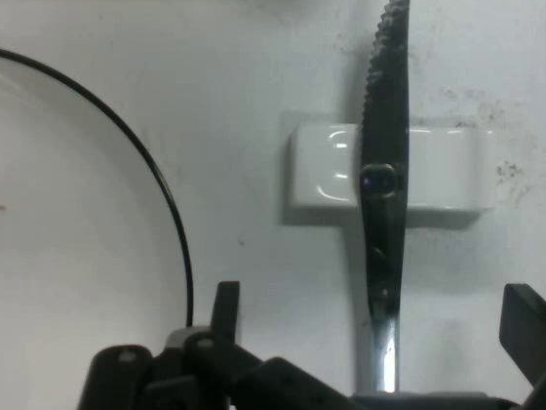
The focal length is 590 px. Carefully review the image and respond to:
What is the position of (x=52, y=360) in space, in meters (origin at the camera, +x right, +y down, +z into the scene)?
(-0.079, 0.056, 0.213)

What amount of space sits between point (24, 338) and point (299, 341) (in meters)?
0.099

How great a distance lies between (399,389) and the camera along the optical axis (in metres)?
0.212

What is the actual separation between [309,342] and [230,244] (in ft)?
0.149

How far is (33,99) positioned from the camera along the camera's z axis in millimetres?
220

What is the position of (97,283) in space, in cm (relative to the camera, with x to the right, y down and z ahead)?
(-6.4, 2.8, 21.5)

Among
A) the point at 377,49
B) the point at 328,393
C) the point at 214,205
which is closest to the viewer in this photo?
the point at 328,393

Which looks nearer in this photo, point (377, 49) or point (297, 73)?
point (377, 49)

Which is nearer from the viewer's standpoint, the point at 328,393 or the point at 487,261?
the point at 328,393

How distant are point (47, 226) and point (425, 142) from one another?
139mm

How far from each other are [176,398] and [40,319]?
0.120 meters

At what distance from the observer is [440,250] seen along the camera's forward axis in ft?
0.707

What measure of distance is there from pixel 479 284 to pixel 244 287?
8.5cm

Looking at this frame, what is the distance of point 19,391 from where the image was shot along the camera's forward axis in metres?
0.212

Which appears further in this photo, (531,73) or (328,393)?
(531,73)

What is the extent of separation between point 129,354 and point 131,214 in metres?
0.102

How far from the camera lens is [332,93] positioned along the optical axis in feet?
0.725

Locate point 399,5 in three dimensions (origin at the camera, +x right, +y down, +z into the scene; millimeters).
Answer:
(42, -67, 199)

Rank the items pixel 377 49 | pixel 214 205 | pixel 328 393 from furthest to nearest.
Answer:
pixel 214 205
pixel 377 49
pixel 328 393

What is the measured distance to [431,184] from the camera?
0.663 ft

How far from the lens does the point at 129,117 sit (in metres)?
0.222

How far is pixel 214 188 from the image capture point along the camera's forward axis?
21.9cm

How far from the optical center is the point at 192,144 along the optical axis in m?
0.221
